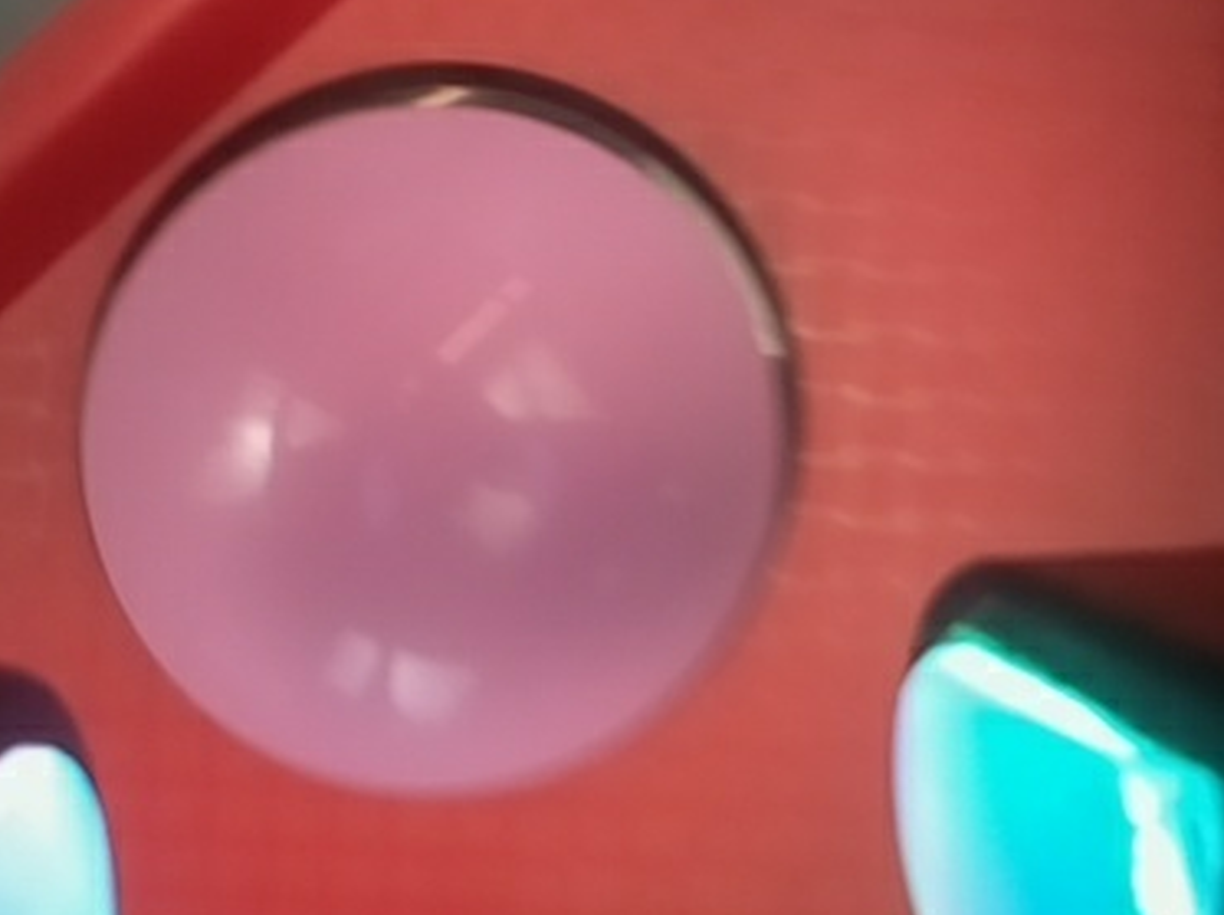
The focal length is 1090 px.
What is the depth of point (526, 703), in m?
0.106
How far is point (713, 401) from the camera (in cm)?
10.5
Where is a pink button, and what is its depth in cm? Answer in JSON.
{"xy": [431, 434], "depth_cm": 10.3}
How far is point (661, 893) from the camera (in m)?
0.142
